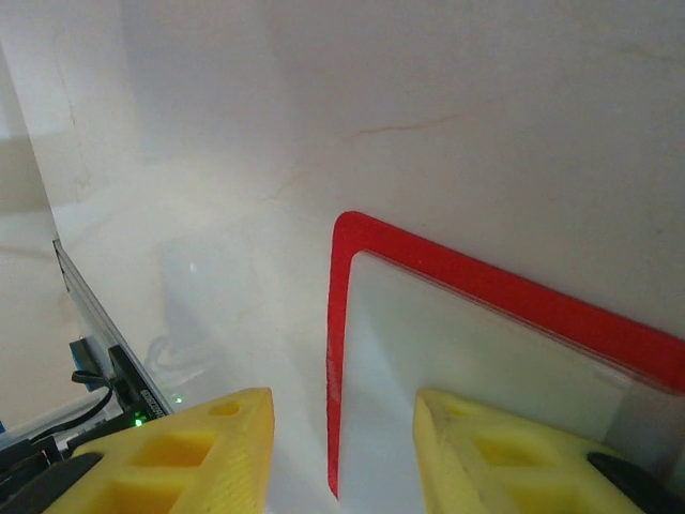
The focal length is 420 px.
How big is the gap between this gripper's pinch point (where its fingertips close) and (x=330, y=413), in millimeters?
49

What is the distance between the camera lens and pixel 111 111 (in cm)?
21.3

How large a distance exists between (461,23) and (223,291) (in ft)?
0.45

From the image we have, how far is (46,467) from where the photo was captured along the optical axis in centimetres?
29.9

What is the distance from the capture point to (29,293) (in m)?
0.54

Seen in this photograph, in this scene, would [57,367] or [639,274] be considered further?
[57,367]

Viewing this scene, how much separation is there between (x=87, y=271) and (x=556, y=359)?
45.1 centimetres

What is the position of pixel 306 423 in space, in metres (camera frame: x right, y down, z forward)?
(-0.012, 0.061, 0.155)

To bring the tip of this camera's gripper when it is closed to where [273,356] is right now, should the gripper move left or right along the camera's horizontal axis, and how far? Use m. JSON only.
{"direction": "left", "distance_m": 0.026}

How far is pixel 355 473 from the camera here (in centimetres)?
13.8

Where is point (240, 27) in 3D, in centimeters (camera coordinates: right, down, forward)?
(-2.7, -6.2, 11.2)

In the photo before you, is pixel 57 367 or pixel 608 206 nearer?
pixel 608 206

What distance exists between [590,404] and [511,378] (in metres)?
0.01

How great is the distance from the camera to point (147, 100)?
17.4 centimetres

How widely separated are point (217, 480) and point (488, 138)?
0.07 metres

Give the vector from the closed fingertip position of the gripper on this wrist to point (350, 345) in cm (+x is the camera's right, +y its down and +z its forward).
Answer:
(0.1, -0.9, 2.4)

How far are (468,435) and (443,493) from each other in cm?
1.3

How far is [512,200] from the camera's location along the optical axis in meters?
0.07

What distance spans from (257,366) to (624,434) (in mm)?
133

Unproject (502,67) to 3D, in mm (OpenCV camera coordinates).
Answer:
(25, -30, 65)

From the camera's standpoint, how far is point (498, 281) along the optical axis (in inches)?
3.00

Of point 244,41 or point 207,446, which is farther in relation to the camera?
point 244,41

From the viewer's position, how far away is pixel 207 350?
21.4cm

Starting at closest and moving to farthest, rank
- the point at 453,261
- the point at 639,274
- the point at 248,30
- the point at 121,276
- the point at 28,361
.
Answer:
the point at 639,274
the point at 453,261
the point at 248,30
the point at 121,276
the point at 28,361

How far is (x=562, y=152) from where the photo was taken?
0.206 ft

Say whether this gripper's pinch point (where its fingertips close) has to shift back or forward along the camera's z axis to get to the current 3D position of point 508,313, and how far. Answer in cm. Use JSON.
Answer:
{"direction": "back", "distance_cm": 1.7}

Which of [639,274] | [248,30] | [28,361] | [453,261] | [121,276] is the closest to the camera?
[639,274]
